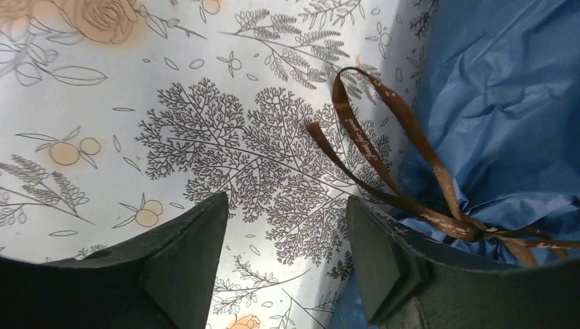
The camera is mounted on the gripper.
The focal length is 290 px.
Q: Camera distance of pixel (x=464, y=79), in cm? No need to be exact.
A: 15 centimeters
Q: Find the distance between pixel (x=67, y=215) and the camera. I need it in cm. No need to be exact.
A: 14 centimeters
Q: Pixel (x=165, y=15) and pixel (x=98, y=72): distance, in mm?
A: 41 millimeters
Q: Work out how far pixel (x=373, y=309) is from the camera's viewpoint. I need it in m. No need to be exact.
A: 0.10 meters
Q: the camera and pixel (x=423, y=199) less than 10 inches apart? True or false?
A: True
